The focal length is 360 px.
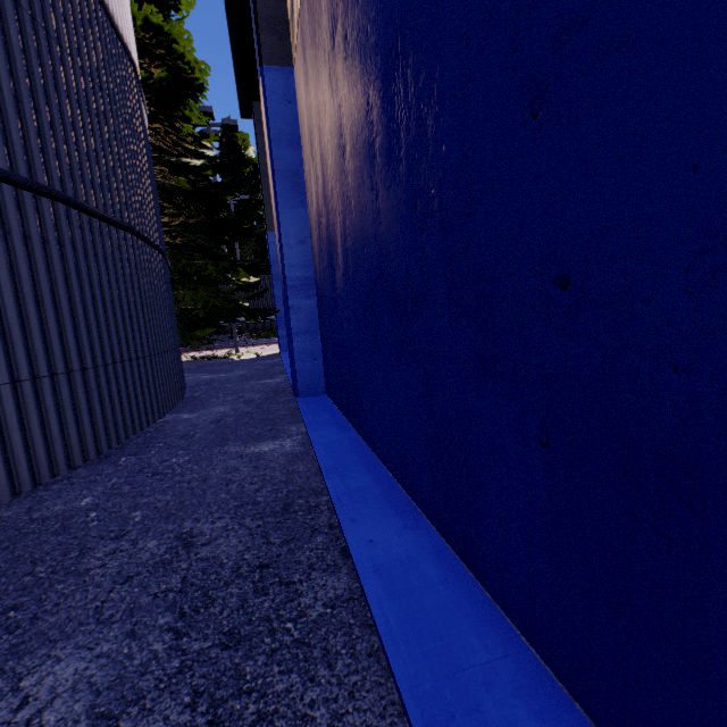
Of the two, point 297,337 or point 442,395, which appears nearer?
point 442,395

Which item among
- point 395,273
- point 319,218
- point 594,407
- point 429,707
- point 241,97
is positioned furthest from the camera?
point 241,97

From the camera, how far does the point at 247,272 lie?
14.6 metres

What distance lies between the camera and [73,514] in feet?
9.00

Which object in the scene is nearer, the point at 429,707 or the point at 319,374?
the point at 429,707

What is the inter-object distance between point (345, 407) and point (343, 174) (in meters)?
2.52

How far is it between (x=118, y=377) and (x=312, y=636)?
168 inches

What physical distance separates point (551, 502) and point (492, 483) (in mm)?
325

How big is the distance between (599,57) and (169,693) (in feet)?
7.57

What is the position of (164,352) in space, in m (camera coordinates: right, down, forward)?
(-3.34, -0.18, 6.08)

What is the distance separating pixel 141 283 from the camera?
17.5 ft

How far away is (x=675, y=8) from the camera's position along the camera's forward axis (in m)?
0.67

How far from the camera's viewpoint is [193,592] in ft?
5.95

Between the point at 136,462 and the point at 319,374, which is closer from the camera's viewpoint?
the point at 136,462

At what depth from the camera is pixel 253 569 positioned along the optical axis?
6.39ft

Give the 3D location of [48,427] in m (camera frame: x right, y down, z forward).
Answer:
(-3.01, 0.61, 3.47)

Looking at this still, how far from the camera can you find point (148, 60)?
1066 centimetres

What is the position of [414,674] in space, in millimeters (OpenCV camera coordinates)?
(176, 1082, 1266)

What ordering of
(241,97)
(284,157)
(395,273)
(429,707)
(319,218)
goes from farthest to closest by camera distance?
(241,97) > (284,157) > (319,218) > (395,273) > (429,707)

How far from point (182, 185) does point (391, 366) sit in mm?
11955

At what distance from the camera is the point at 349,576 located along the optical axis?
1.83 metres

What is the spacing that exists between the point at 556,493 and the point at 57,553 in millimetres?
2834

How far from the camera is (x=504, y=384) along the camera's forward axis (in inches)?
50.9
